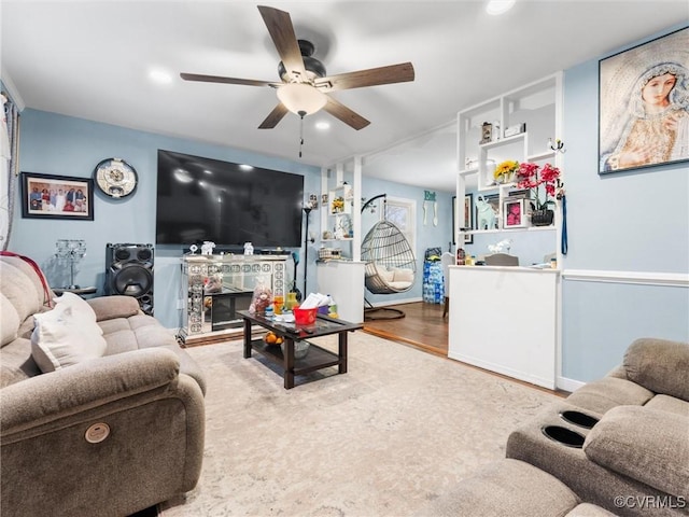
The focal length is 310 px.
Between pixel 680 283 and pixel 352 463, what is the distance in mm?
2277

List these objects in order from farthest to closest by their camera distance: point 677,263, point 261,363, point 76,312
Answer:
1. point 261,363
2. point 677,263
3. point 76,312

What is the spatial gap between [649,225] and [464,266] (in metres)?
1.33

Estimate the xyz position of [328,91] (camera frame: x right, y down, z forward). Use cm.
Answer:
(-11, -116, 216)

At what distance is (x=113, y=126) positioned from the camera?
3.60 metres

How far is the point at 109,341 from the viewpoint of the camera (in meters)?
1.99

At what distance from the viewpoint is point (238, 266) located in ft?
13.7

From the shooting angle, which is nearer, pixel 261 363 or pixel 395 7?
pixel 395 7

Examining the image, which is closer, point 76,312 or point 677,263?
point 76,312

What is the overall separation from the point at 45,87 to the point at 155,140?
113 centimetres

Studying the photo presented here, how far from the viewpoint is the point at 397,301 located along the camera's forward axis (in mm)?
6301

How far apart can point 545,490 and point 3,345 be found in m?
2.00

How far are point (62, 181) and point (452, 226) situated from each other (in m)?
6.87

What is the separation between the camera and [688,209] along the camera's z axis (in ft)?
6.37

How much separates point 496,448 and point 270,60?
2.91 meters

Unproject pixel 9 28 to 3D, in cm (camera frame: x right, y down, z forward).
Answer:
(-216, -148, 200)

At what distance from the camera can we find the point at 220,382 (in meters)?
2.49

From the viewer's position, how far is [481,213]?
10.2 ft

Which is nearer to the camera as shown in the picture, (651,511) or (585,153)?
(651,511)

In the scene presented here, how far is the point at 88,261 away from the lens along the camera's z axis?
11.4 feet

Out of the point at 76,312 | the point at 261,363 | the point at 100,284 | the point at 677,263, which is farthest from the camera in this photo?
the point at 100,284

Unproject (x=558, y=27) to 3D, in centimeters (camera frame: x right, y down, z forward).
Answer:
(136, -147, 198)

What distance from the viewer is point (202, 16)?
1.90 meters
